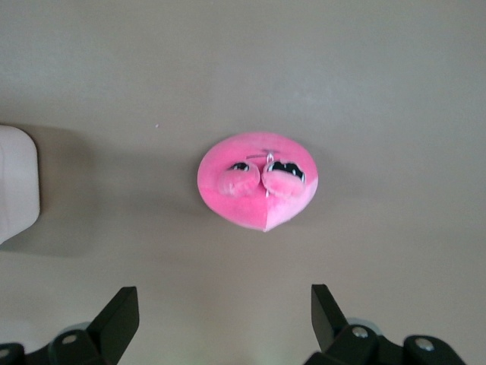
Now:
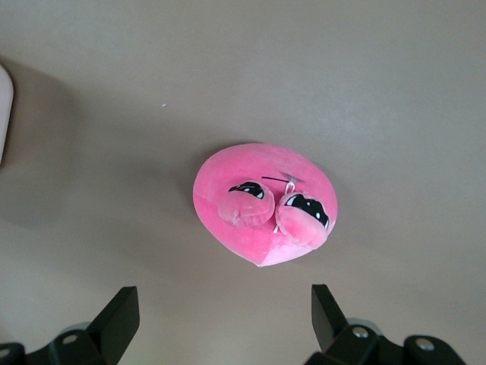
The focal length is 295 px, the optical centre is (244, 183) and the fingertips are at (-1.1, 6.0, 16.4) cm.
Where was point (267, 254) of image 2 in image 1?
[267, 215]
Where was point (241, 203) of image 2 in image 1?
[232, 177]
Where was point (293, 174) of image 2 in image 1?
[270, 149]
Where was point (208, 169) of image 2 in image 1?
[205, 164]
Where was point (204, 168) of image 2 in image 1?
[202, 165]
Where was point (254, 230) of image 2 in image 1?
[251, 199]
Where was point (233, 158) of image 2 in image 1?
[221, 150]
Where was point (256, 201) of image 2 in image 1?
[244, 173]
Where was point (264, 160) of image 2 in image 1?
[246, 144]
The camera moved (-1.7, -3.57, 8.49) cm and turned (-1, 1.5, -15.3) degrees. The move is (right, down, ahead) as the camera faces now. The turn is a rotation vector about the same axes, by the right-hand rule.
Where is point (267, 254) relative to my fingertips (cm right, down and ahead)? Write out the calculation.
Match in image 1: (267, 215)
Lens distortion: small
Without the rotation = (267, 215) rotated by (1, -1.5, 15.3) degrees = (251, 214)
Disparity in y = 214 - 254 = -40 px
Pixels from centre = 214 - 183 = 31 px
Depth = (focal length * move down - pixels from centre * move ahead) / disparity = (295 * (-3.57) - 31 * 8.49) / (-40) = (-1053.15 - 263.19) / (-40) = -1316.34 / (-40) = 32.9 cm
Right of the camera = (x - centre x) * depth / focal length = (267 - 244) * 32.9 / 295 = 2.6 cm
Down from the camera = (y - centre y) * depth / focal length = (254 - 183) * 32.9 / 295 = 7.9 cm
From the fingertips = (right, down, depth) - fingertips = (2.6, 7.9, 32.9) - (-1.1, 6.0, 16.4) = (3.7, 1.9, 16.5) cm
Would closing now pinch that exact spot? no
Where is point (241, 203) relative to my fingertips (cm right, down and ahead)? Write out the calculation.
Match in image 1: (232, 177)
Lens distortion: small
Without the rotation = (232, 177) rotated by (1, -1.5, 15.3) degrees = (227, 168)
Disparity in y = 168 - 203 = -35 px
Pixels from centre = 168 - 183 = -15 px
Depth = (focal length * move down - pixels from centre * move ahead) / disparity = (295 * (-3.57) - (-15) * 8.49) / (-35) = (-1053.15 - (-127.35)) / (-35) = -925.8 / (-35) = 26.5 cm
Right of the camera = (x - centre x) * depth / focal length = (241 - 244) * 26.5 / 295 = -0.3 cm
Down from the camera = (y - centre y) * depth / focal length = (203 - 183) * 26.5 / 295 = 1.8 cm
From the fingertips = (right, down, depth) - fingertips = (-0.3, 1.8, 26.5) - (-1.1, 6.0, 16.4) = (0.8, -4.2, 10.1) cm
Would closing now pinch that exact spot? no
